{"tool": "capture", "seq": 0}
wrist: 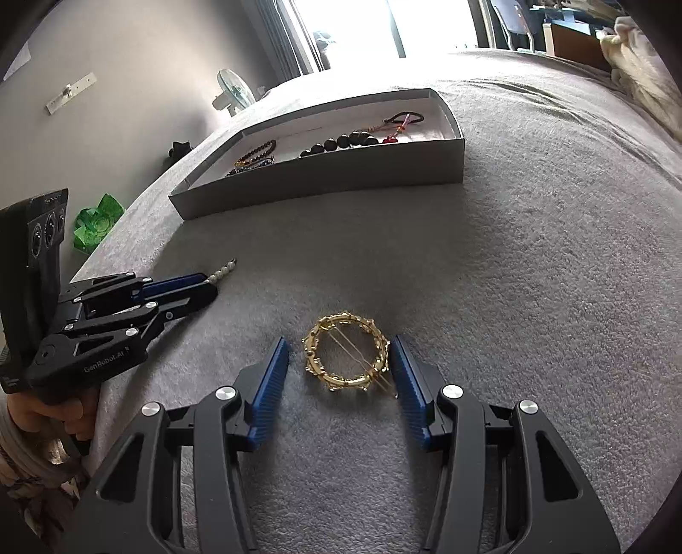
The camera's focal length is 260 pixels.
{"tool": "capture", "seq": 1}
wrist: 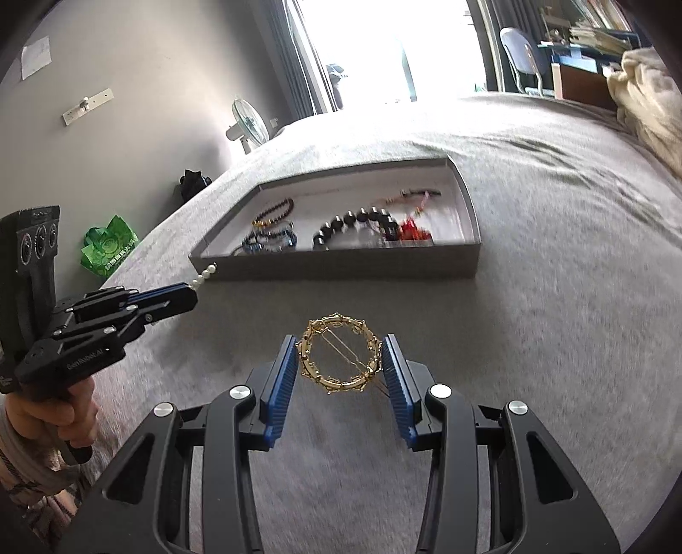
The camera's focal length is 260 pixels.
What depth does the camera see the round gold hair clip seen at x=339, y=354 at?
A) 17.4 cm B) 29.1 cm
A
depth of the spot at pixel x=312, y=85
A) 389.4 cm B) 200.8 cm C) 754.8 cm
B
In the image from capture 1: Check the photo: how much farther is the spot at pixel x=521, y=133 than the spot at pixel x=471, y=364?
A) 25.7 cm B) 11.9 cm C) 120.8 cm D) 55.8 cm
A
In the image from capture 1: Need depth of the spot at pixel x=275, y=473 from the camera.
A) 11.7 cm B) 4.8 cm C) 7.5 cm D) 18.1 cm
A
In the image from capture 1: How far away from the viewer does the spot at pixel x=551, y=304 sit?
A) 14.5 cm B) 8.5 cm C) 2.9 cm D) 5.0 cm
A
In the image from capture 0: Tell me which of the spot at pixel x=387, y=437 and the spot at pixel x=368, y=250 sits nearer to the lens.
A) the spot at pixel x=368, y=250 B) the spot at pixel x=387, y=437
B
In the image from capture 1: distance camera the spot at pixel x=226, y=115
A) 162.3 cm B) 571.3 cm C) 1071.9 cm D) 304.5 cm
A
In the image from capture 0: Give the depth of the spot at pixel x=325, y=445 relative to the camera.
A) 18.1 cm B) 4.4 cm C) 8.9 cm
C
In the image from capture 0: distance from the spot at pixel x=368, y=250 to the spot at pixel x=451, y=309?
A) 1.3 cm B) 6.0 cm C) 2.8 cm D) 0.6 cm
B
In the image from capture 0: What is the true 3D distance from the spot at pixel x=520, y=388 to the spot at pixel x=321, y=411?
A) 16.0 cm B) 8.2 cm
B
